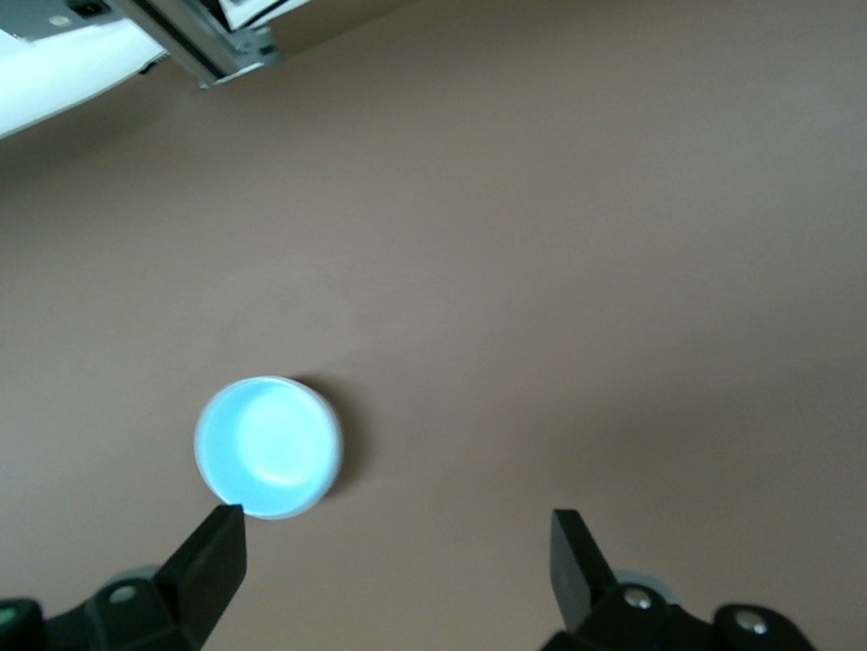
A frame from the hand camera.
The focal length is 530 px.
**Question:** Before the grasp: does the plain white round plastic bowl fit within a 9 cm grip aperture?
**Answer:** No

